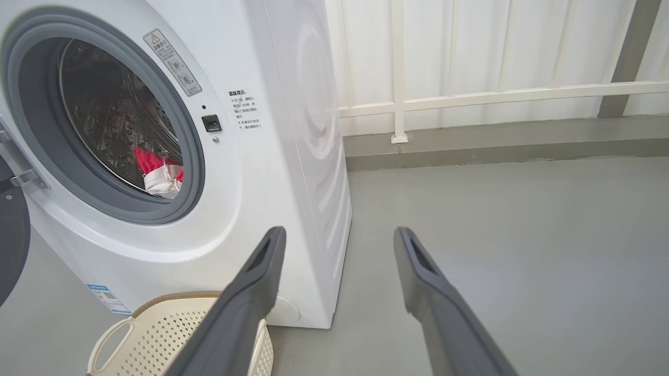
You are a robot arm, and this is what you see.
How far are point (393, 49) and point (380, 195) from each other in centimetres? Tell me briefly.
Close to 60.3 centimeters.
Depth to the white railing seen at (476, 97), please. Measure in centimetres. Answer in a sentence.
The white railing seen at (476, 97) sits about 119.5 centimeters away.
